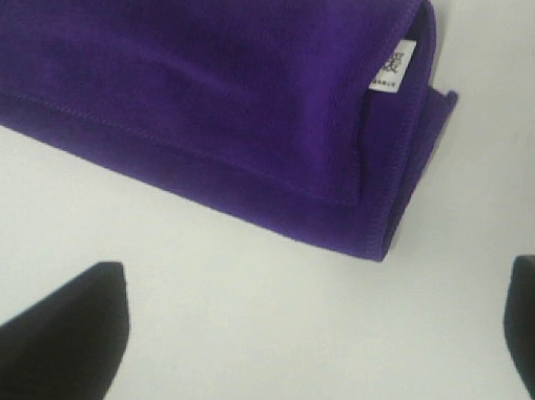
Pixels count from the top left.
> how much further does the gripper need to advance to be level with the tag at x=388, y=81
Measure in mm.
Roughly 122 mm.
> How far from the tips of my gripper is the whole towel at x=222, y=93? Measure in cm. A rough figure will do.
Roughly 14 cm.
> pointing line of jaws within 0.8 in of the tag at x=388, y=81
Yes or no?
No.
